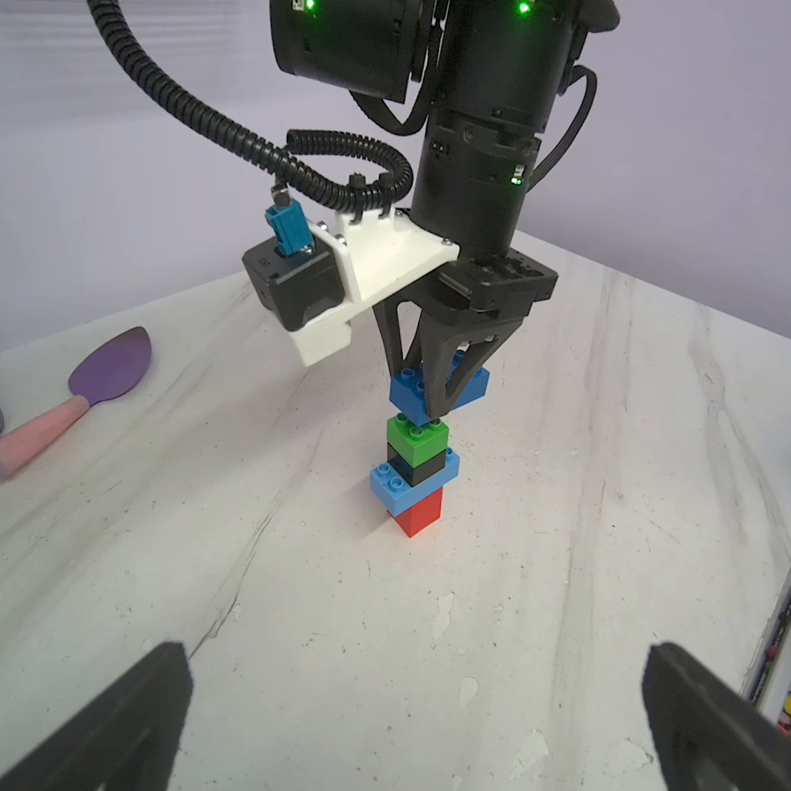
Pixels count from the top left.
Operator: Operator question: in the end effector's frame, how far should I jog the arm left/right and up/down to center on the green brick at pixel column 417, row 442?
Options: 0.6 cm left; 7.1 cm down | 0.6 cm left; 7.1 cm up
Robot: 0.6 cm left; 7.1 cm down
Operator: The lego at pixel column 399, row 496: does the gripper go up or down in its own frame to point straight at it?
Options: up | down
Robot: down
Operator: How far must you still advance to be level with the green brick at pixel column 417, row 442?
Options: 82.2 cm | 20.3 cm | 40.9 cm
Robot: 20.3 cm
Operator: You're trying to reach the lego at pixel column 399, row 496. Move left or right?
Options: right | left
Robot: left
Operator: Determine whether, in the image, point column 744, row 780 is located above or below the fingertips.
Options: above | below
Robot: below
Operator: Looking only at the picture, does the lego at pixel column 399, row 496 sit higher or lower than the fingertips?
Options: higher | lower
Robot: higher
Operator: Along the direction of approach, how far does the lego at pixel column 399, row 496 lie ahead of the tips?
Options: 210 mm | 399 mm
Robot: 210 mm
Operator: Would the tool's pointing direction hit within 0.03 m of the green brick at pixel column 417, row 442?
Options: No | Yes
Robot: No
